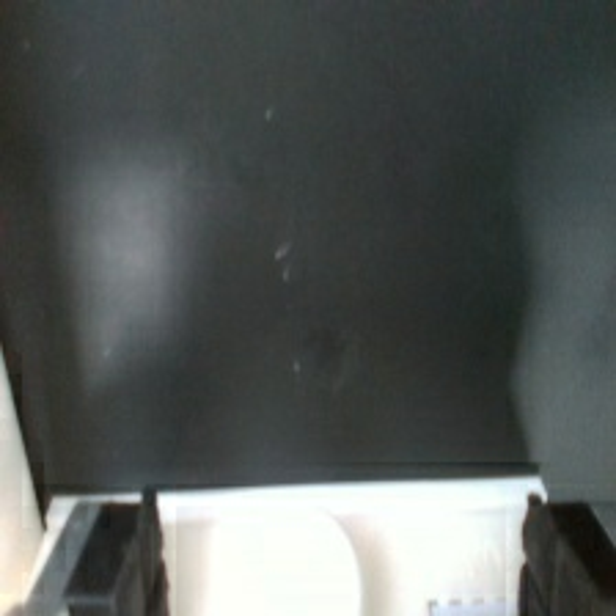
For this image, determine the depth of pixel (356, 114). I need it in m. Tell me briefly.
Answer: Maybe 0.076 metres.
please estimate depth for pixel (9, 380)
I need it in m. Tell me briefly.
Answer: 0.088 metres, roughly.
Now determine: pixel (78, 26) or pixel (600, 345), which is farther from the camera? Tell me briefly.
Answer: It's pixel (600, 345).
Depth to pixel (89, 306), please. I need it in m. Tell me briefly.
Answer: Pixel (89, 306) sits about 0.084 metres away.
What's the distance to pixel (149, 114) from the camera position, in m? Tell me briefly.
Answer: It's 0.075 metres away.
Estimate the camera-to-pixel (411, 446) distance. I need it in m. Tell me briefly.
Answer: It's roughly 0.098 metres from the lens.
